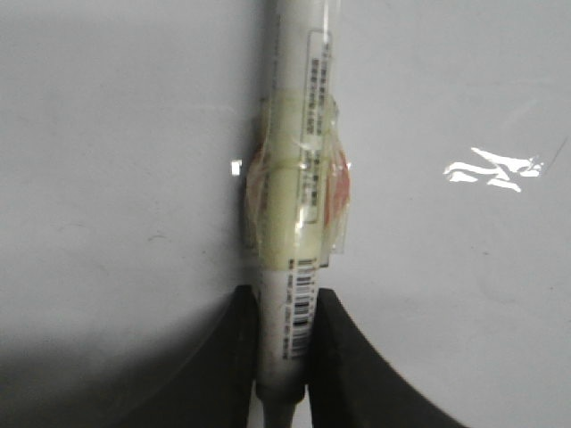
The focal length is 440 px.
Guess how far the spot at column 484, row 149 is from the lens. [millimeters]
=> About 137 mm
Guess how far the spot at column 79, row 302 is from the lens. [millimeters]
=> About 121 mm
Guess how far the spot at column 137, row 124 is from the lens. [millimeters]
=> About 116 mm
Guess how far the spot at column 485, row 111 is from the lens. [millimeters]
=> About 135 mm
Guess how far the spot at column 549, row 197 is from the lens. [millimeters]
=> About 145 mm
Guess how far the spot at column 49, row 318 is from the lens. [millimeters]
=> About 120 mm
